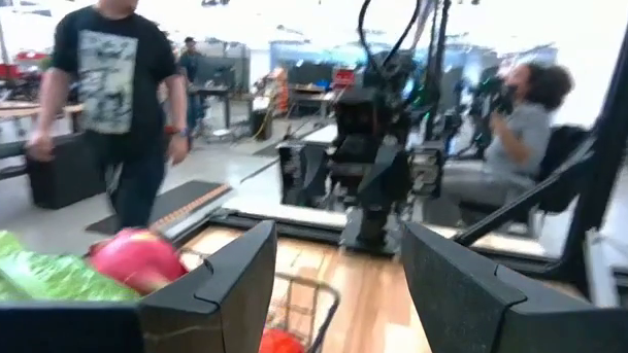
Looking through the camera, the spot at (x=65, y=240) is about 92.7 in away.
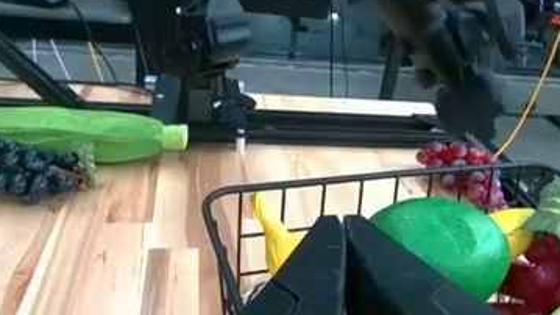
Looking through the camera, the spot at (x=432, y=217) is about 10.3 in away.
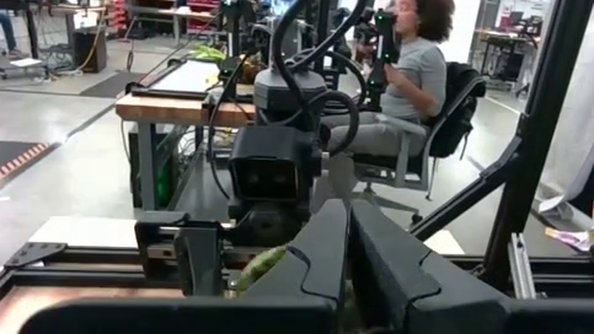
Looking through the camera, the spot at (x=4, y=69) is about 175.8 in away.
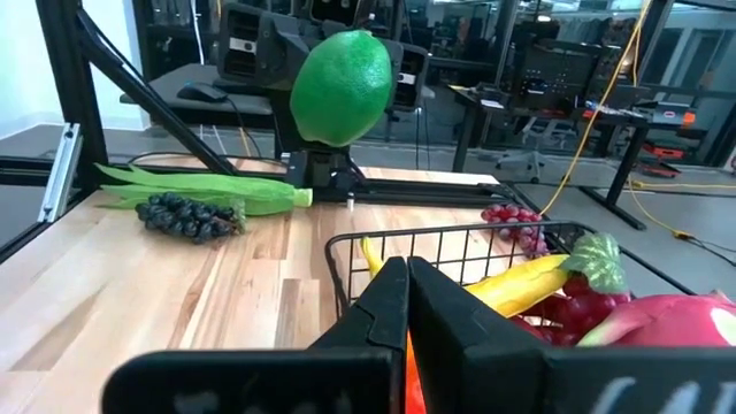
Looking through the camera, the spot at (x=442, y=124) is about 140.4 in away.
